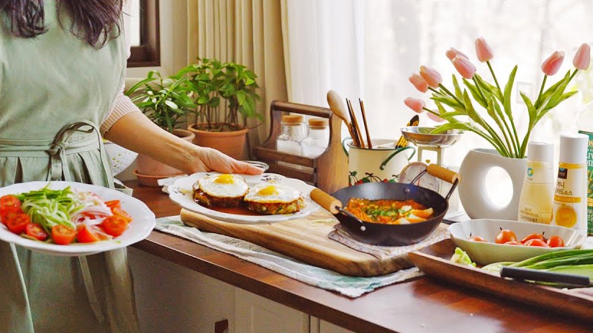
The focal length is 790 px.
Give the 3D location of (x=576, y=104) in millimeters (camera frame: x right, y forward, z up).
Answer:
(672, 1908, 149)

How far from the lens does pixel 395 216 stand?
1.57m

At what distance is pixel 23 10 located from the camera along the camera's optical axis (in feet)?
5.00

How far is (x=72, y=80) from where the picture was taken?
161cm

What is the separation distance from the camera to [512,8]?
195cm

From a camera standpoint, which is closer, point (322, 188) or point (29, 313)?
point (29, 313)

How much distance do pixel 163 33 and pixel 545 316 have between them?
182 cm

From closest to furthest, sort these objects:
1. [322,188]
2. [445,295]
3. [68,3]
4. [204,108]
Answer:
[445,295], [68,3], [322,188], [204,108]

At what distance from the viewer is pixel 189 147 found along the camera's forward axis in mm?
1807

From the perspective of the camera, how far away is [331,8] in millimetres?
2266

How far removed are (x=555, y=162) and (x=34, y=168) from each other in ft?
4.24

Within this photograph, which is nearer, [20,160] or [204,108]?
[20,160]

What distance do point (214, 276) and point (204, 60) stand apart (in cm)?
101

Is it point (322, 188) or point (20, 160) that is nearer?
point (20, 160)

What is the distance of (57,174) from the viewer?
1.64 meters

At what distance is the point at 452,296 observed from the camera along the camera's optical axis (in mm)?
1354

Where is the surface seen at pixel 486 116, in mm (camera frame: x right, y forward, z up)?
(564, 2348, 147)

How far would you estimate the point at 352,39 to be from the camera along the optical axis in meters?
2.23

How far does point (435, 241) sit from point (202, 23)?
137 centimetres

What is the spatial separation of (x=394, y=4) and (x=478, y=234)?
2.87 ft

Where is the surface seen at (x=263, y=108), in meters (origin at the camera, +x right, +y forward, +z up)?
(-0.10, 2.49, 0.18)

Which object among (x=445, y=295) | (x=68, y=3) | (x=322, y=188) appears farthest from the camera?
(x=322, y=188)

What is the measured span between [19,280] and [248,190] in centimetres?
49
